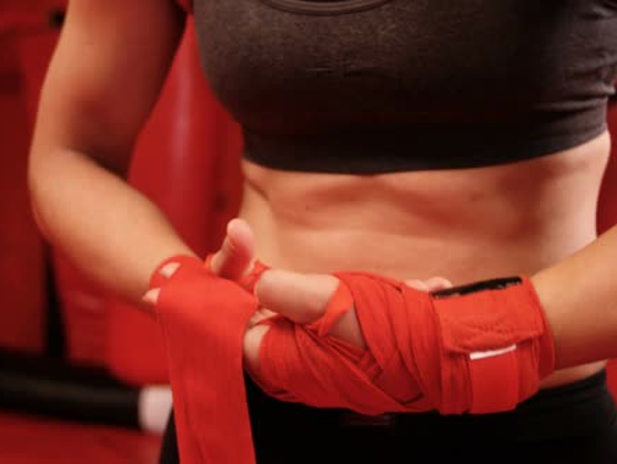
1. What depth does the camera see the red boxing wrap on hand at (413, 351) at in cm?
around 85.2 cm
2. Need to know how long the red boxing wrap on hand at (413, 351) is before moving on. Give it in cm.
around 18.0 cm
